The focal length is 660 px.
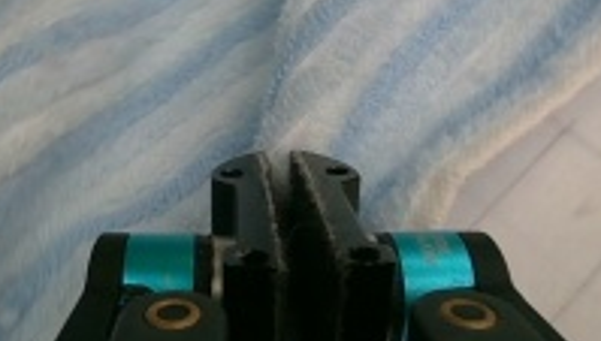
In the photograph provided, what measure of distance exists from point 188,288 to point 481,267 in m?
0.036

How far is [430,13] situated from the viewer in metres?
0.129

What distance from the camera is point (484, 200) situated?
0.338ft

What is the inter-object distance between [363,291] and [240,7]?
8.7cm

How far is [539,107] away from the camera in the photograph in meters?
0.113

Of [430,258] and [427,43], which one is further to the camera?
[427,43]

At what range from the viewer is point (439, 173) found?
10.4cm

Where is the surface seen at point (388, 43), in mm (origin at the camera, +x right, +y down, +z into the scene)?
(15, -23, 122)

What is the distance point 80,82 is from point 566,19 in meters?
0.095

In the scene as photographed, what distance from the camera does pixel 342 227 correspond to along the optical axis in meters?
0.082

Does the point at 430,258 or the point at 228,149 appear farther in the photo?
the point at 228,149

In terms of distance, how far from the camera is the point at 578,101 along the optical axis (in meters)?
0.120

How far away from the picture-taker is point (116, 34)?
14.0cm

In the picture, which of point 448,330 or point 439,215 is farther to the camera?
point 439,215

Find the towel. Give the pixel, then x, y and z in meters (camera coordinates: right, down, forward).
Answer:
[418, 7], at (0.022, -0.031, 0.129)

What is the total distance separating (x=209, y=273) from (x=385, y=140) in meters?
0.042

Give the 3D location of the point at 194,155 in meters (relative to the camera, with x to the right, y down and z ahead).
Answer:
(-0.018, -0.003, 0.111)

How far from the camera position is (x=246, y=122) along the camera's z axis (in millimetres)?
115
